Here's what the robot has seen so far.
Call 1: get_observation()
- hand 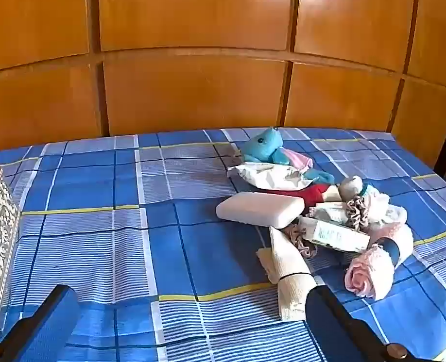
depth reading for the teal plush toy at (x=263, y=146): 45.1 cm
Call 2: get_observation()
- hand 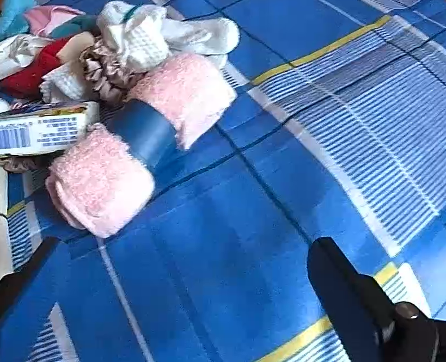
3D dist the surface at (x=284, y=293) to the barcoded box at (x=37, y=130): 16.6 cm
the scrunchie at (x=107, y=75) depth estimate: 21.4 cm
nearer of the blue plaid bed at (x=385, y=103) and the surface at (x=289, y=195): the surface at (x=289, y=195)
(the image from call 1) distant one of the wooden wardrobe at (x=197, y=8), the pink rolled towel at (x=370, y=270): the wooden wardrobe
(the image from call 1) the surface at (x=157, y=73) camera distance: 53.8 cm
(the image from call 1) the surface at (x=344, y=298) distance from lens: 28.2 cm
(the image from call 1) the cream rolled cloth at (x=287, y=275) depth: 27.5 cm
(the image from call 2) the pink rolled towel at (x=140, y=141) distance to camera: 17.8 cm
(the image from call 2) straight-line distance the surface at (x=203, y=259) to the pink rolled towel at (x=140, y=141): 7.2 cm
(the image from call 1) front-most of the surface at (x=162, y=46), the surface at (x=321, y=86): the surface at (x=162, y=46)
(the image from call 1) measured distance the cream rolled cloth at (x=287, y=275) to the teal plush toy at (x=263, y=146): 22.6 cm
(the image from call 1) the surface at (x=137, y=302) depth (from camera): 25.7 cm
